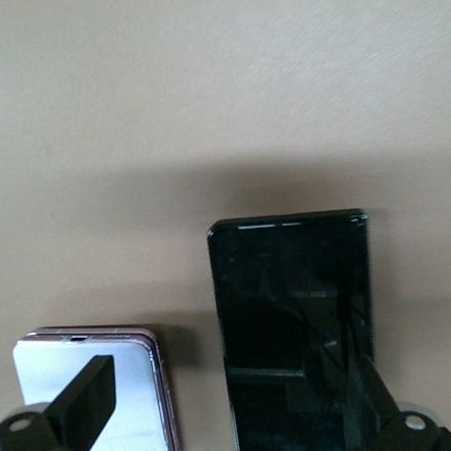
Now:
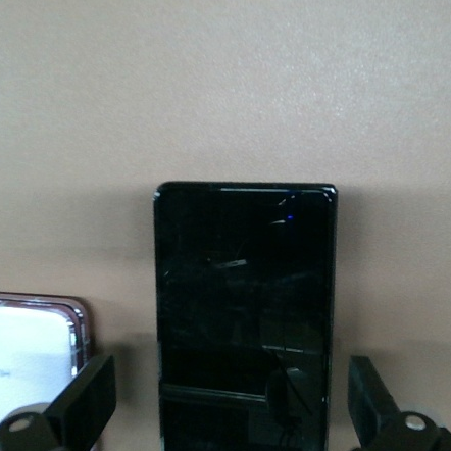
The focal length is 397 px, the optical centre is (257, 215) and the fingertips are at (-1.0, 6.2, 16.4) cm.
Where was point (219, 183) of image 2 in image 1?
[263, 218]
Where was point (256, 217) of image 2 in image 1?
[298, 246]
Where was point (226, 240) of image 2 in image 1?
[273, 268]
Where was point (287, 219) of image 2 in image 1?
[324, 247]
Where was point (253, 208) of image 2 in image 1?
[294, 239]
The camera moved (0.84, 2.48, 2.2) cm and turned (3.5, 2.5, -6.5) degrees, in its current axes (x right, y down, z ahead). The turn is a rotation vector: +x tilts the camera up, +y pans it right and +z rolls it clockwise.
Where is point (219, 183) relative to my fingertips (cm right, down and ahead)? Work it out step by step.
Same point in image 1: (263, 218)
Lens distortion: small
Corrected for the turn = (263, 218) rotated by (-3.5, -2.5, 6.5) degrees = (244, 242)
Shift in y = 242 - 183 = 59 px
Pixels from centre = 242 - 215 = 27 px
Depth = (focal length * move down - pixels from centre * move ahead) / shift = (397 * 2.48 - 27 * 2.2) / 59 = (984.56 - 59.4) / 59 = 925.16 / 59 = 15.7 cm
Right of the camera = (x - centre x) * depth / focal length = (219 - 257) * 15.7 / 397 = -1.5 cm
Down from the camera = (y - centre y) * depth / focal length = (183 - 215) * 15.7 / 397 = -1.3 cm
From the fingertips = (right, down, depth) - fingertips = (-1.5, -1.3, 15.7) - (-1.0, 6.2, 16.4) = (-0.5, -7.5, -0.7) cm
Would the fingertips close on that exact spot? no
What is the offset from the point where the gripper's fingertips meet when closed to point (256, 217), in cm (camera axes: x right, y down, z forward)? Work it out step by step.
Same point in image 1: (298, 246)
Lens distortion: small
Corrected for the turn = (298, 246) rotated by (-3.5, -2.5, 6.5) degrees = (276, 274)
Shift in y = 274 - 217 = 57 px
Pixels from centre = 274 - 215 = 59 px
Depth = (focal length * move down - pixels from centre * move ahead) / shift = (397 * 2.48 - 59 * 2.2) / 57 = (984.56 - 129.8) / 57 = 854.76 / 57 = 15.0 cm
Right of the camera = (x - centre x) * depth / focal length = (256 - 257) * 15.0 / 397 = 0.0 cm
Down from the camera = (y - centre y) * depth / focal length = (217 - 215) * 15.0 / 397 = 0.1 cm
From the fingertips = (right, down, depth) - fingertips = (0.0, 0.1, 15.0) - (-1.0, 6.2, 16.4) = (1.0, -6.1, -1.4) cm
Would the fingertips close on that exact spot? no
